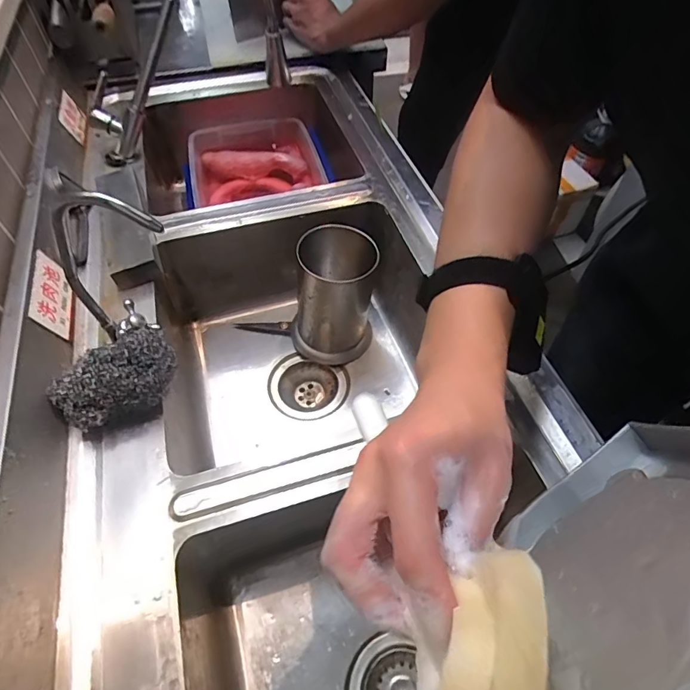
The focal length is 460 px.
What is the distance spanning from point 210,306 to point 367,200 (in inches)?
10.90

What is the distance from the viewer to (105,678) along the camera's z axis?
1.047 ft

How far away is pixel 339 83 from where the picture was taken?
81.2 cm

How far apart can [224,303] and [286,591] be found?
40.0 centimetres

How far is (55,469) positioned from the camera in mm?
384

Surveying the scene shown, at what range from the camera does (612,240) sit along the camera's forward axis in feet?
1.755

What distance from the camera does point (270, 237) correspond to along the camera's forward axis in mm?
618

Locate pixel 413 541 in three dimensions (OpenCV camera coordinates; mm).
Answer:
(28, 79, 185)

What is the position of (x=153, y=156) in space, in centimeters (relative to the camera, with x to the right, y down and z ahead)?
(-34.3, -33.7, 81.8)

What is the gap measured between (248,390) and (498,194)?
25.02 inches

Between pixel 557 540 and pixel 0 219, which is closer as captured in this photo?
pixel 557 540

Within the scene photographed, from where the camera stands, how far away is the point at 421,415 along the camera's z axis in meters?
0.231

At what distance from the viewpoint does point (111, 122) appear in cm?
65.9

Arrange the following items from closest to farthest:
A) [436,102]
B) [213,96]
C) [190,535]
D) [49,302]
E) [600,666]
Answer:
1. [600,666]
2. [190,535]
3. [49,302]
4. [213,96]
5. [436,102]

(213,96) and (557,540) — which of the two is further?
(213,96)

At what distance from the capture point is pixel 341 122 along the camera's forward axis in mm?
745

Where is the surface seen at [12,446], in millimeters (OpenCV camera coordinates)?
(-261, 80, 359)

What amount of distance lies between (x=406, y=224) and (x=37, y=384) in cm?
44.4

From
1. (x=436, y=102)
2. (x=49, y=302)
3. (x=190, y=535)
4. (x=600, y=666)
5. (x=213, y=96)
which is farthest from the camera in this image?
(x=436, y=102)

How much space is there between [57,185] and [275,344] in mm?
343

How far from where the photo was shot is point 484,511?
209mm

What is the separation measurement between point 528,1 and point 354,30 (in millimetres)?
599
